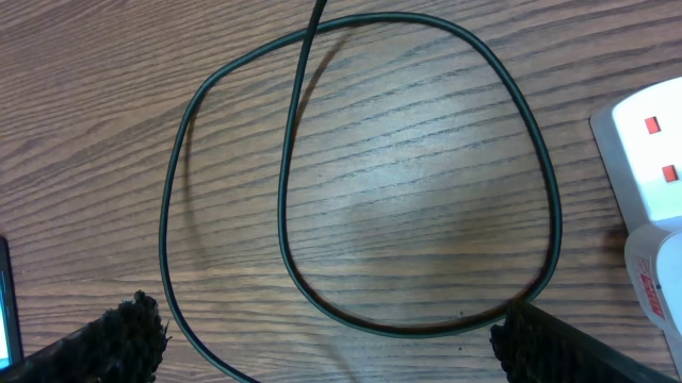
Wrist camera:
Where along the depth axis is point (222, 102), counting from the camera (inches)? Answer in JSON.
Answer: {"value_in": 9.1}
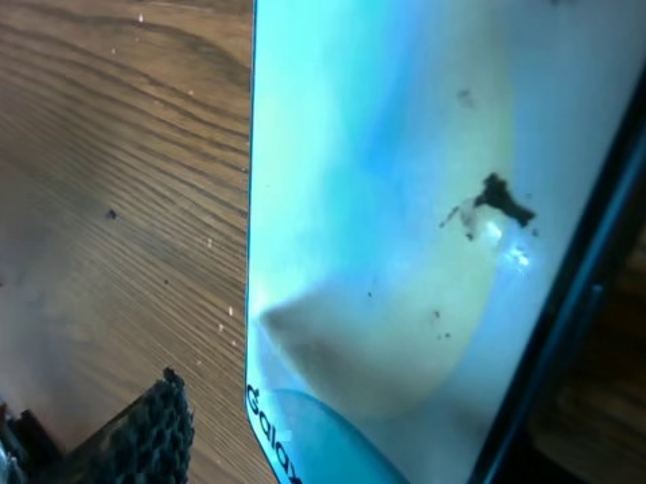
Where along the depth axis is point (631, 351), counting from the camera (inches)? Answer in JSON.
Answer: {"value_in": 2.8}
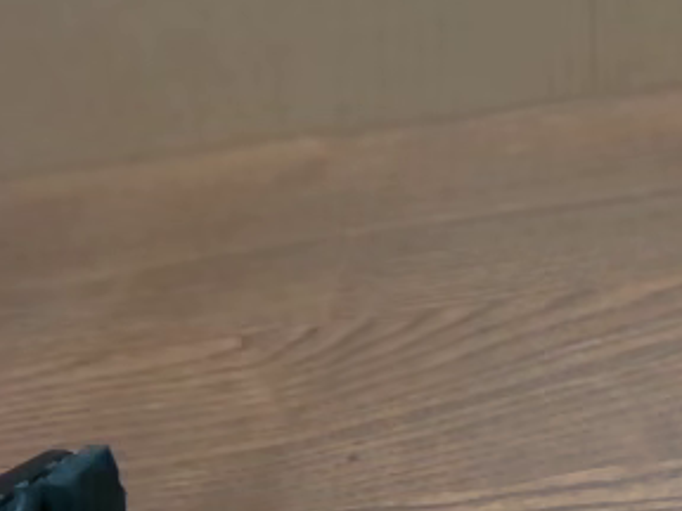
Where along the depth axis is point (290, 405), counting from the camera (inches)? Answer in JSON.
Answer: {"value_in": 14.2}
